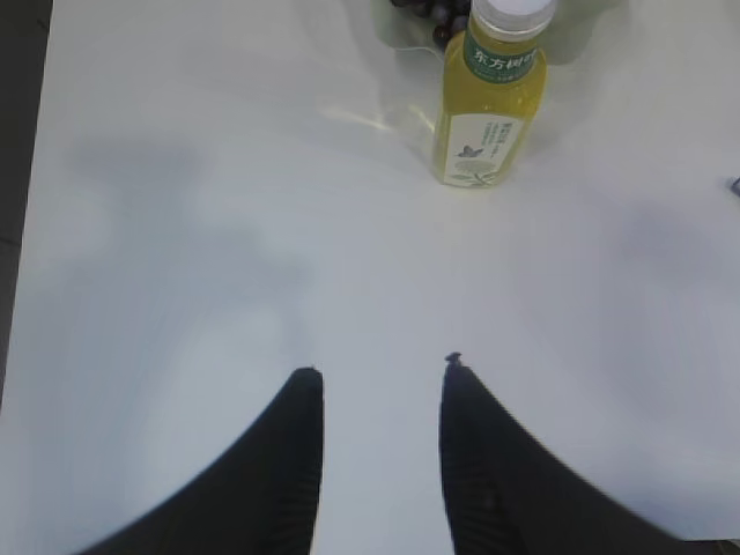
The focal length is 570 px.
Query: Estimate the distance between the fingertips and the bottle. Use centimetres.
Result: 23.8cm
